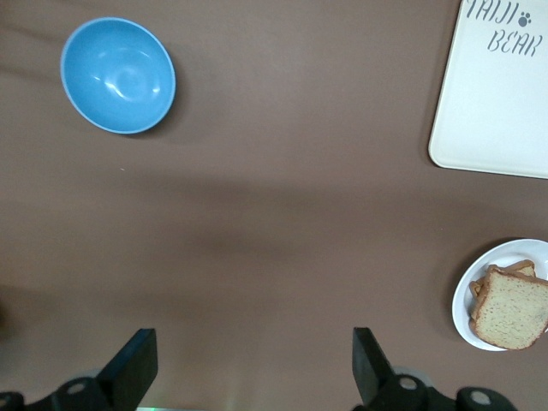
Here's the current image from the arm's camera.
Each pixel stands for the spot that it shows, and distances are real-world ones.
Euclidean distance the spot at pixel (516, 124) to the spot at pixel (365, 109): 25 cm.
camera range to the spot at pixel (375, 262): 57 cm.
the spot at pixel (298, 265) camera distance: 55 cm.
